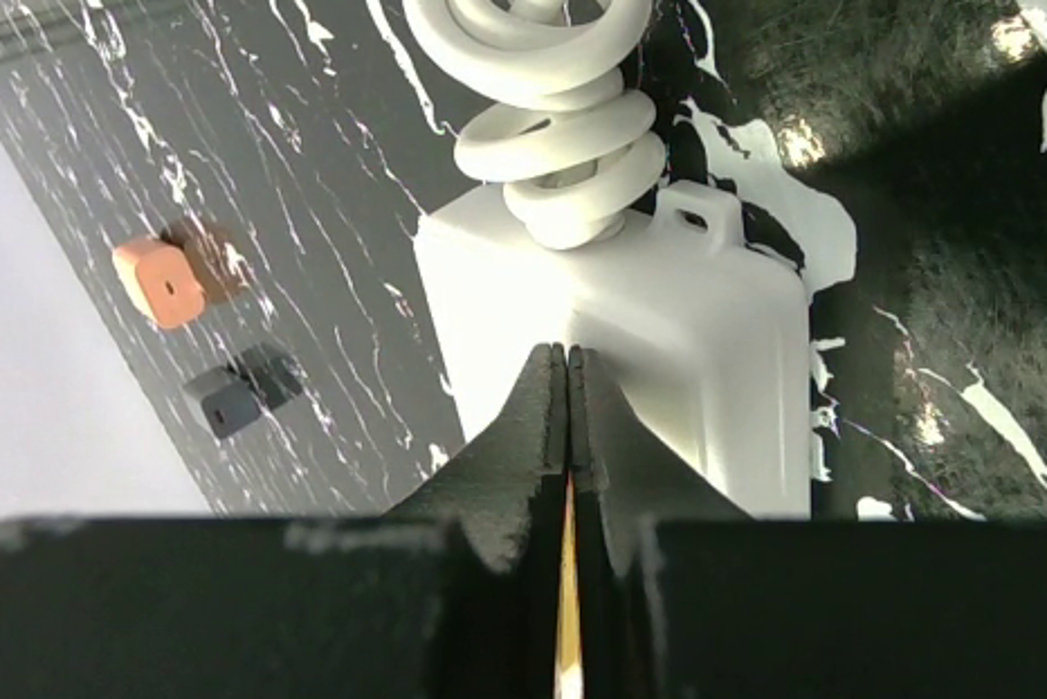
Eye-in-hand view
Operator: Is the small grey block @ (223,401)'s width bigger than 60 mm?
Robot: No.
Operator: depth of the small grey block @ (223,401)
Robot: 483 mm.
